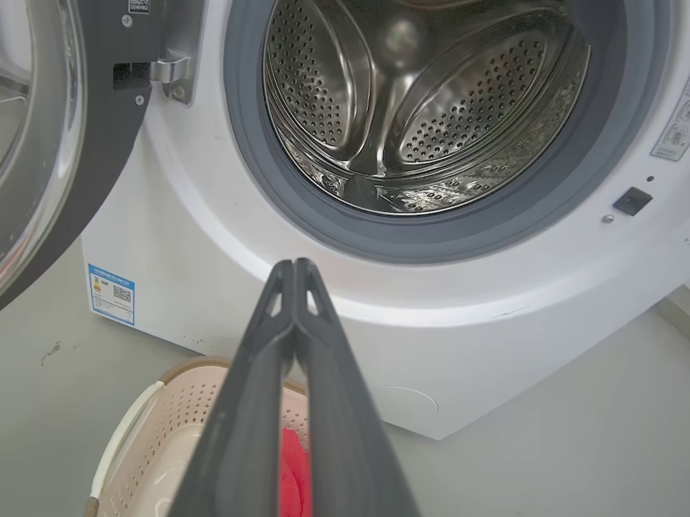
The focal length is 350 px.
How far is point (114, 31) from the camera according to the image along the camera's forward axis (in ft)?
0.680

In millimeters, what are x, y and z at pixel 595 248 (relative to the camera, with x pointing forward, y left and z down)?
(368, -240, -10)

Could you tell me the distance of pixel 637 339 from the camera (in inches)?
46.21

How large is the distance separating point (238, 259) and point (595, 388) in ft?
3.109

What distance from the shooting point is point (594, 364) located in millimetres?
996

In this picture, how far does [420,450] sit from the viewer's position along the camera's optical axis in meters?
0.617

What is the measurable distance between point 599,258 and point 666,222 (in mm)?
60

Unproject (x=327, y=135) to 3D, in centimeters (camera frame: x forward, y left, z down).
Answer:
(71.8, 3.7, -25.0)

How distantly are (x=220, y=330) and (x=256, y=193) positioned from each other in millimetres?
231

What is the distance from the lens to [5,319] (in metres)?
0.473

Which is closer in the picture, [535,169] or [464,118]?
[535,169]

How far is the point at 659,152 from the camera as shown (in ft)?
1.006

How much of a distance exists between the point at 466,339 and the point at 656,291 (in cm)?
18.5

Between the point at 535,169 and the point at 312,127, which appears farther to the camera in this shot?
the point at 312,127

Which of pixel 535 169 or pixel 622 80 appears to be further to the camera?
pixel 535 169

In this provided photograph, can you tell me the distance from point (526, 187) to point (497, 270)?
0.295 ft

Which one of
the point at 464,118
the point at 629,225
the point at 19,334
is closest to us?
the point at 629,225

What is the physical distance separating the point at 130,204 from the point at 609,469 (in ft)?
3.222

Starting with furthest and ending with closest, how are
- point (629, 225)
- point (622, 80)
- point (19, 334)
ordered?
point (19, 334) → point (629, 225) → point (622, 80)

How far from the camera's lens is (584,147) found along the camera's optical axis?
31.9 centimetres

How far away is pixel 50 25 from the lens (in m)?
0.123

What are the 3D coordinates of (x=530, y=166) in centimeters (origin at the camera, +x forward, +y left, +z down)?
(38.2, -18.8, -9.4)

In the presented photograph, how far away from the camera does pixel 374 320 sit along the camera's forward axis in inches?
17.39
